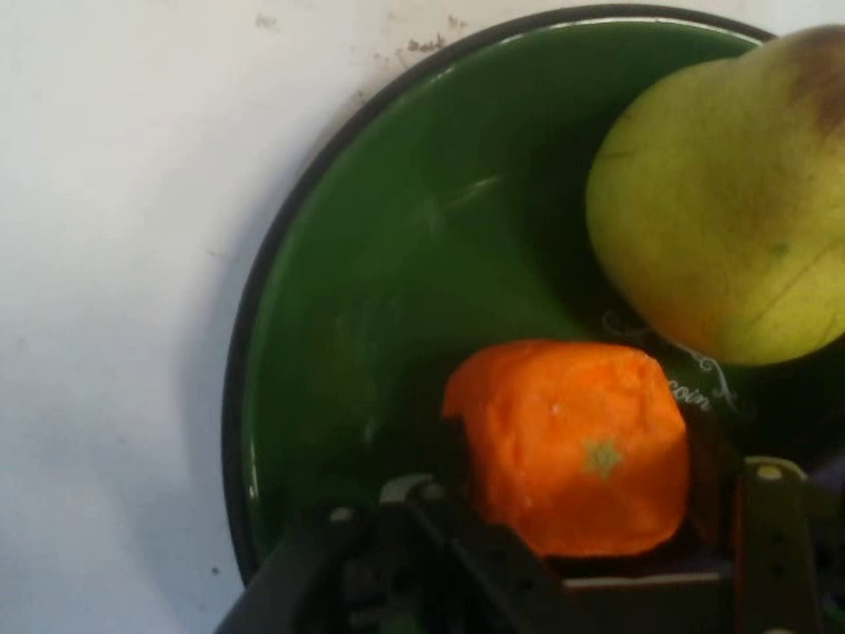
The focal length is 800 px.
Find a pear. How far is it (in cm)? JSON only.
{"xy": [717, 184], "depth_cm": 17.6}
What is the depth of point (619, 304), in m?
0.235
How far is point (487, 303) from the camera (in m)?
0.228
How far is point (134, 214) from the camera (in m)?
0.215
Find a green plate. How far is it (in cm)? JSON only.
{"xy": [427, 243], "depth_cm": 22.5}
